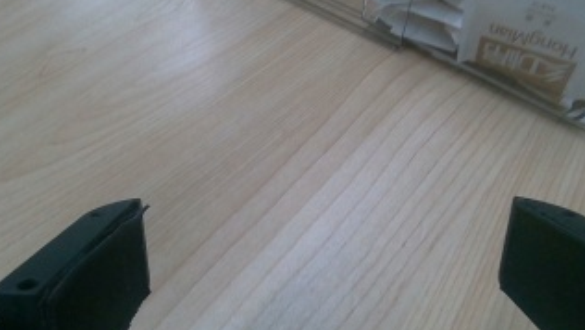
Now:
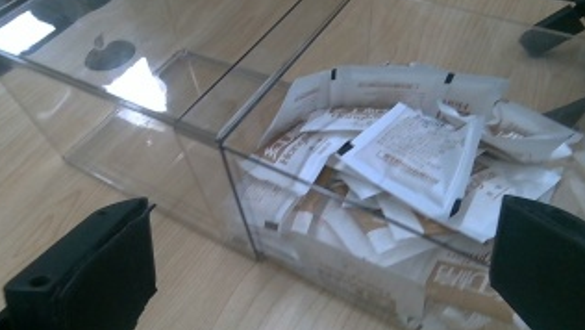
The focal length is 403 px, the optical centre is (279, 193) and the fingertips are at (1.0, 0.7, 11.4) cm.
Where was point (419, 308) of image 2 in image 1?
out of view
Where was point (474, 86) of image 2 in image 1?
out of view
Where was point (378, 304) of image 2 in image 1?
[544, 81]
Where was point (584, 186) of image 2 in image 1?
out of view
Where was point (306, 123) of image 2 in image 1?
out of view
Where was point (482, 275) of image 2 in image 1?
out of view
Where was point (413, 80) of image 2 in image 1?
out of view
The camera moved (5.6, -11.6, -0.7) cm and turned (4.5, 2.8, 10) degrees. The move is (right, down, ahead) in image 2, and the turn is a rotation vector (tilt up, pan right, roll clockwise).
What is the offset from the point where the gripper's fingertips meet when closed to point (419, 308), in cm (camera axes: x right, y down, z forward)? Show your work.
In image 1: out of view, so can't triangulate
Depth by eye ≈ 19.0 cm
Right of the camera = (x - centre x) * depth / focal length = (419 - 279) * 19.0 / 403 = 6.6 cm
Down from the camera = (y - centre y) * depth / focal length = (308 - 193) * 19.0 / 403 = 5.4 cm
Offset = (right, down, depth) - fingertips = (6.6, 5.4, 19.0) - (1.0, 0.7, 11.4) = (5.6, 4.7, 7.6) cm
Is that point where the fingertips would close? no
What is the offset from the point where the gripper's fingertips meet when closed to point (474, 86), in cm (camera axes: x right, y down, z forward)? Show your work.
In image 1: out of view, so can't triangulate
Depth by eye ≈ 22.8 cm
Right of the camera = (x - centre x) * depth / focal length = (474 - 279) * 22.8 / 403 = 11.0 cm
Down from the camera = (y - centre y) * depth / focal length = (86 - 193) * 22.8 / 403 = -6.1 cm
Offset = (right, down, depth) - fingertips = (11.0, -6.1, 22.8) - (1.0, 0.7, 11.4) = (10.0, -6.8, 11.4) cm
Is that point where the fingertips would close? no
